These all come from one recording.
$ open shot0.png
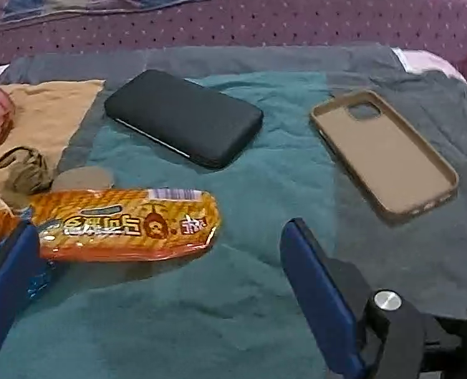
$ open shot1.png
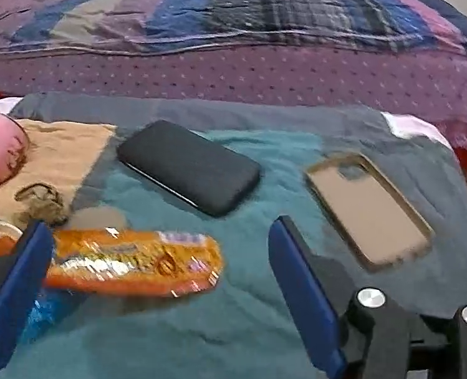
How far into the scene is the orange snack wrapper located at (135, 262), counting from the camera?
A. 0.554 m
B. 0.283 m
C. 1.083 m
B.
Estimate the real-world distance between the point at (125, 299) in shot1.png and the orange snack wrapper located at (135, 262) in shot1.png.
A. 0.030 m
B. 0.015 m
A.
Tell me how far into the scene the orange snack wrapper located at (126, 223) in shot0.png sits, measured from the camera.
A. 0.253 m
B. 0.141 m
A.
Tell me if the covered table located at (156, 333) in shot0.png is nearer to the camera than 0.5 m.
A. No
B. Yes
B.
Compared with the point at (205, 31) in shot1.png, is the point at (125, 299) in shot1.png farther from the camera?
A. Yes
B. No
B.
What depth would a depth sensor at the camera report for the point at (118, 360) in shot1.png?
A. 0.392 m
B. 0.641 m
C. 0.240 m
C.
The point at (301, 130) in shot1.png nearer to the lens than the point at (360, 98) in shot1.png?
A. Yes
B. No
A.
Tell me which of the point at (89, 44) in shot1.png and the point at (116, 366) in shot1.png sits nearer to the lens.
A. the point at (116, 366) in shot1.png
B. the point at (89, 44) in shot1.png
A.
